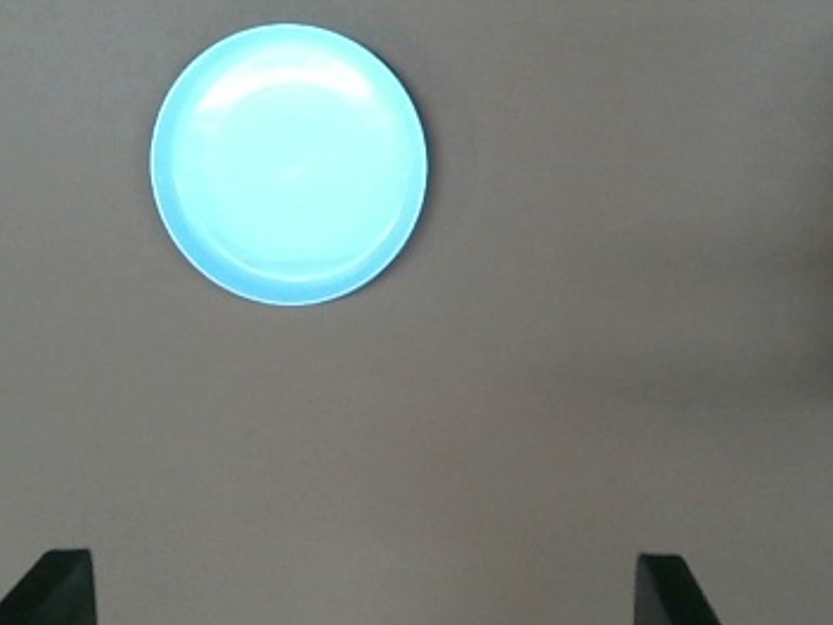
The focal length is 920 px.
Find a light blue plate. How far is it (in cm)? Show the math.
Pixel: (289, 164)
Opposite edges: (289, 24), (289, 304)
Size in pixels = 304 - 24 = 280 px
True size ≈ 18.6 cm
Distance from the camera = focal length * true size / size in pixels = 920 * 18.6 / 280 = 61.1 cm
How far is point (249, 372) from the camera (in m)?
0.646
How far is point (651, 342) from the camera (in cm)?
62.5
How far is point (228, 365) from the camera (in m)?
0.647
